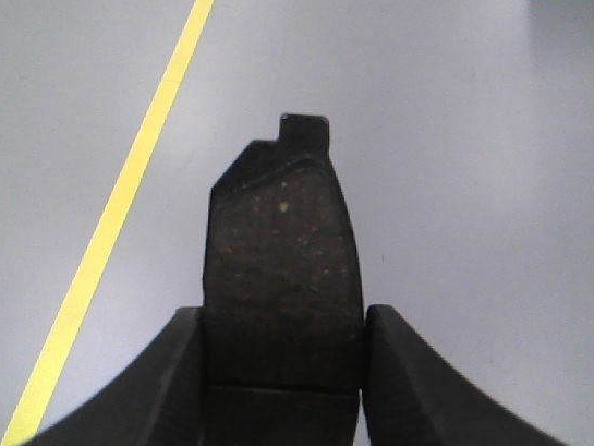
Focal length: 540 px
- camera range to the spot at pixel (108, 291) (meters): 1.15
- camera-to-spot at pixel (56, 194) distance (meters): 1.28
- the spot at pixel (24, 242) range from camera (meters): 1.21
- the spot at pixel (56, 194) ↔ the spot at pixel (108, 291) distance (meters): 0.30
